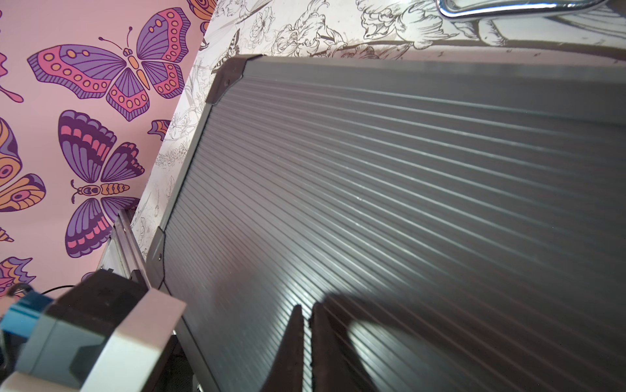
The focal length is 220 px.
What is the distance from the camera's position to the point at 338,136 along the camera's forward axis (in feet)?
0.362

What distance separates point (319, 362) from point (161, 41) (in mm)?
659

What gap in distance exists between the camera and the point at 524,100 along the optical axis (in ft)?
0.240

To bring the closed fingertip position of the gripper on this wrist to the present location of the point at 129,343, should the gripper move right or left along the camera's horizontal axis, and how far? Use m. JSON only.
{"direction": "left", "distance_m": 0.070}

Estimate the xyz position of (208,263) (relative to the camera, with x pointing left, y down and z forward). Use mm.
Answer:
(67, 45, 149)

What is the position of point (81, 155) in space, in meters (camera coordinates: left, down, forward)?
(0.493, -0.074, 0.477)

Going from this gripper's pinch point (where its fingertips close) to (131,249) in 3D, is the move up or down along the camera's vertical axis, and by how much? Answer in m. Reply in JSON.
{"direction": "down", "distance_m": 0.065}

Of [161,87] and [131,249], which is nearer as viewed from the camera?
[131,249]

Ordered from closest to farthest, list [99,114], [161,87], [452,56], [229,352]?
[229,352]
[452,56]
[99,114]
[161,87]

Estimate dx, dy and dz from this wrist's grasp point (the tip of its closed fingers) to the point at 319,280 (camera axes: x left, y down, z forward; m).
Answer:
(-0.005, -0.013, 0.005)

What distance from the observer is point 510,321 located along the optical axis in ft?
0.214

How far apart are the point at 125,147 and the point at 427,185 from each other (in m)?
0.659

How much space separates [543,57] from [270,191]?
0.197 m

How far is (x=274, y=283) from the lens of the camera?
0.115m

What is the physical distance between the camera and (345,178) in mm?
104

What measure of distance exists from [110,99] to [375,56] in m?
0.561

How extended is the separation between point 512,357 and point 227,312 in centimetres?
12.7

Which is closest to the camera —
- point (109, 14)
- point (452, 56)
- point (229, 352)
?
point (229, 352)

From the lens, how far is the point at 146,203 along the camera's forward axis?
0.487m

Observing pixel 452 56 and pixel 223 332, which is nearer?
pixel 223 332

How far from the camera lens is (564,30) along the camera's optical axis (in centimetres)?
14.2

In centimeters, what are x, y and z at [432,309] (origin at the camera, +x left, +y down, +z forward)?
(-4.3, 3.8, 7.6)

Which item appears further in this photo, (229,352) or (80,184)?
(80,184)

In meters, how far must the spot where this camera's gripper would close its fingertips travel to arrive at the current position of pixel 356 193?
0.055

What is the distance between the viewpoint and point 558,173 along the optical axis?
2.56 inches

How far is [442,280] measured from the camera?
0.076m

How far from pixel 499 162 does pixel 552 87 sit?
26 mm
